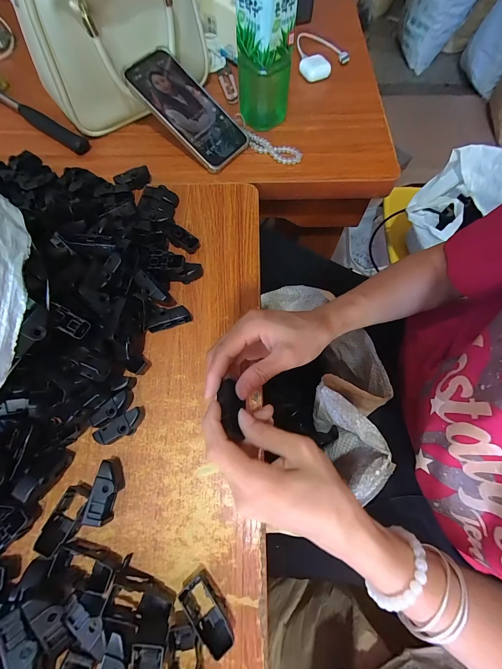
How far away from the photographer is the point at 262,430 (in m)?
0.220

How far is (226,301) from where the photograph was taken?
0.335m

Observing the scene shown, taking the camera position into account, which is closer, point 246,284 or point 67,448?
point 67,448

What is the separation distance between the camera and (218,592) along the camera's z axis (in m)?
0.239

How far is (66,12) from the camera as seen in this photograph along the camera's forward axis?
1.034ft

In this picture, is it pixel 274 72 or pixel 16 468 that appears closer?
pixel 16 468

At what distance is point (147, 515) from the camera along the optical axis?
26.0 cm

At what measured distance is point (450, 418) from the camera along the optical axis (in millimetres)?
239

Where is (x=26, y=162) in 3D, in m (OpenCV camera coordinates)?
(-0.304, -0.233, 0.391)

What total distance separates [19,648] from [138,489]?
0.115 meters

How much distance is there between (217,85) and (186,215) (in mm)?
267

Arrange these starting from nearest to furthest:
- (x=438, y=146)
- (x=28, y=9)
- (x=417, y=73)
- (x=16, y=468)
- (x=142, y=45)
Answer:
1. (x=16, y=468)
2. (x=28, y=9)
3. (x=142, y=45)
4. (x=438, y=146)
5. (x=417, y=73)

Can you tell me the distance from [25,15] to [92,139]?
0.412ft

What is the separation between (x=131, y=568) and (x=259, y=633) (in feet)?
0.382

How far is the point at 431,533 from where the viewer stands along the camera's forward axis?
1.041 ft

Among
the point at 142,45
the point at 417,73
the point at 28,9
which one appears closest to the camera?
the point at 28,9

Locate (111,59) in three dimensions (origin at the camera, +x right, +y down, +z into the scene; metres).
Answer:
(-0.174, -0.344, 0.359)

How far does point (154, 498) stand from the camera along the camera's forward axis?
0.868 ft

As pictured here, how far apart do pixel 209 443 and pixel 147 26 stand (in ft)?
1.684

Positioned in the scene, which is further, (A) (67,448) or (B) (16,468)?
(A) (67,448)

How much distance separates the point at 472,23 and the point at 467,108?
40.3 cm

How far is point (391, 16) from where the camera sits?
1398mm

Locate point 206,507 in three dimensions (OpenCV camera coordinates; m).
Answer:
(-0.041, 0.157, 0.262)
